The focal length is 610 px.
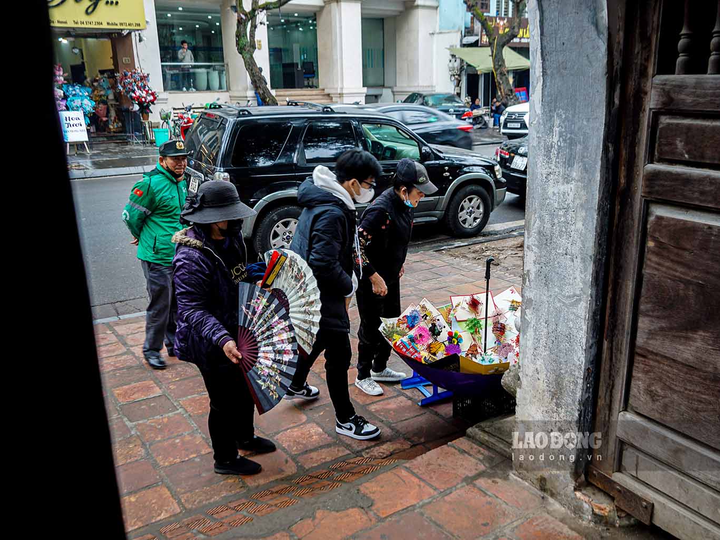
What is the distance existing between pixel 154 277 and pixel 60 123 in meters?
4.37

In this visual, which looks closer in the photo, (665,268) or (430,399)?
(665,268)

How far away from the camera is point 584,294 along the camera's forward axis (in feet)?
8.82

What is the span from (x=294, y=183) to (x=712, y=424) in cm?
611

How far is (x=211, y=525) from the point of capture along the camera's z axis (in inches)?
120

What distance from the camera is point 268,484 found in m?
3.52

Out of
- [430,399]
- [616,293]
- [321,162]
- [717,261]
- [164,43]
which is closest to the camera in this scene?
[717,261]

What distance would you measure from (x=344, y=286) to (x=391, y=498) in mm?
1289

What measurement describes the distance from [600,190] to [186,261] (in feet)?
6.85

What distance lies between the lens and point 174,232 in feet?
16.6

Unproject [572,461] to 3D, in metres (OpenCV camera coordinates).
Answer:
(1.00, 0.90, 2.89)

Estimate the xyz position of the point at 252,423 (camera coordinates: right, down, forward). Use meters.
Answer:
(-0.67, 0.96, 3.83)

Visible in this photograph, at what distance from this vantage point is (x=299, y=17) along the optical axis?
28189mm

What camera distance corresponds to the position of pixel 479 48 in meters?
30.4

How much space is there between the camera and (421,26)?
29.0m

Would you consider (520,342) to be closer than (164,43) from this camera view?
Yes

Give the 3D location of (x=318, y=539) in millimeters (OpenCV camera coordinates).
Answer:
(-190, 1235, 2811)

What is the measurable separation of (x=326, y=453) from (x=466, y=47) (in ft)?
96.6

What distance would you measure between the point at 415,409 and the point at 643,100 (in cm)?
269

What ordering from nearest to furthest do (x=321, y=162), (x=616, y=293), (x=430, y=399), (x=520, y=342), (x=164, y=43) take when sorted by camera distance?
(x=616, y=293) < (x=520, y=342) < (x=430, y=399) < (x=321, y=162) < (x=164, y=43)

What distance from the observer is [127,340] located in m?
5.59

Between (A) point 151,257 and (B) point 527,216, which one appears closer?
(B) point 527,216

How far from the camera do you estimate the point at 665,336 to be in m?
2.46
